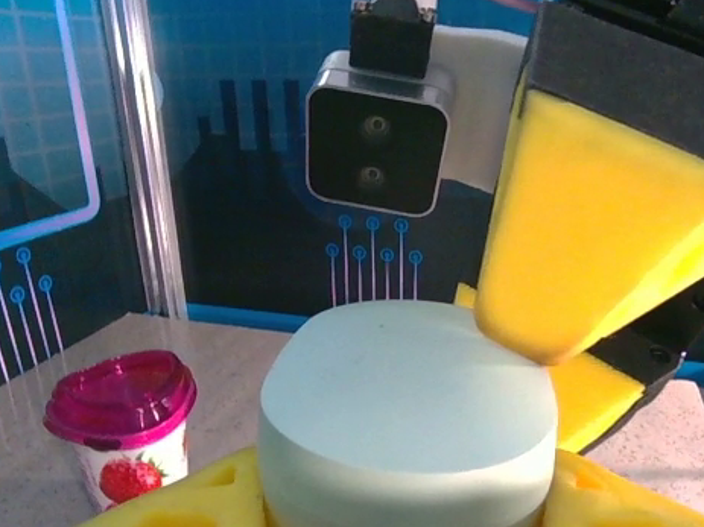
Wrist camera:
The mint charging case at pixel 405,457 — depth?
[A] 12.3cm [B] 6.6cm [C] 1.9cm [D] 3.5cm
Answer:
B
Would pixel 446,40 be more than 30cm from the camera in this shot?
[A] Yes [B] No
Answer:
B
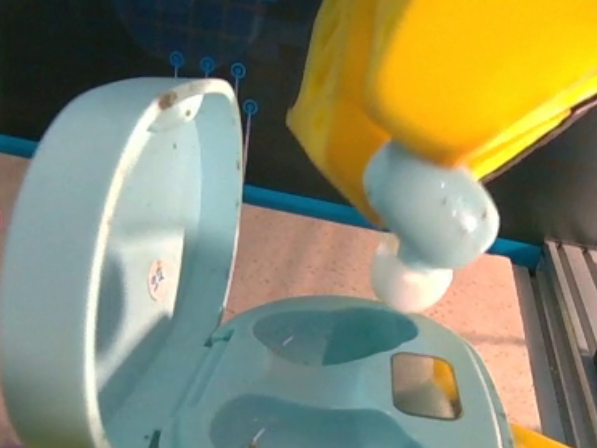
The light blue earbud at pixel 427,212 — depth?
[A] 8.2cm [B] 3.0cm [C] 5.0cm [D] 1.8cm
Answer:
A
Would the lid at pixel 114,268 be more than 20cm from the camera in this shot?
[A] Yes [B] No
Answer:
B
